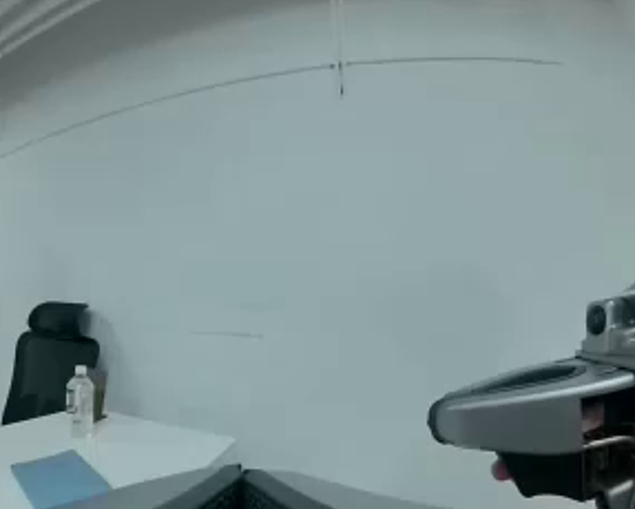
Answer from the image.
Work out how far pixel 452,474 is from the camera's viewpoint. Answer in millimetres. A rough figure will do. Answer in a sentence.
It's about 904mm away.
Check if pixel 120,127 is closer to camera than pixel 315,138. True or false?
False.
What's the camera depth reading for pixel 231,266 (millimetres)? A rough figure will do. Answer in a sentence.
Its depth is about 1166mm.
